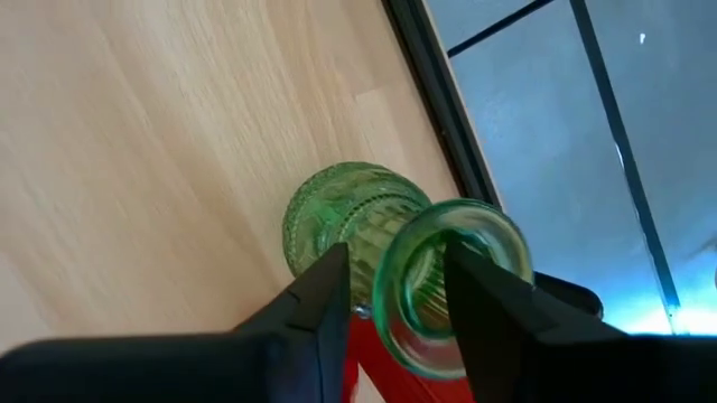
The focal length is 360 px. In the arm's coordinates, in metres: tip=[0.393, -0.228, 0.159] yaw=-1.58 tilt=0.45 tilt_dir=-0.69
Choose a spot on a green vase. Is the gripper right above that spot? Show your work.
Green vase: pixel (360, 206)
Going straight down, the gripper lands at: (394, 264)
Error right in the image ≈ 0.003 m
Error up in the image ≈ 0.016 m
Image right, in the arm's axes = (cos(yaw), sin(yaw)) = (cos(-1.58), sin(-1.58)) = (-0.009, -1.000)
Image up, in the arm's axes = (-sin(yaw), cos(yaw)) = (1.000, -0.009)
Move = error right · image right + error up · image up = 0.003 · (-0.009, -1.000) + 0.016 · (1.000, -0.009) = (0.016, -0.003) m
New position = tip + move = (0.393, -0.228) + (0.016, -0.003) = (0.409, -0.231) m
Distance to move = √(0.016² + (-0.003)²) = 0.016 m
Lined up (within 0.02 m)? 0.016 < 0.02, so yes
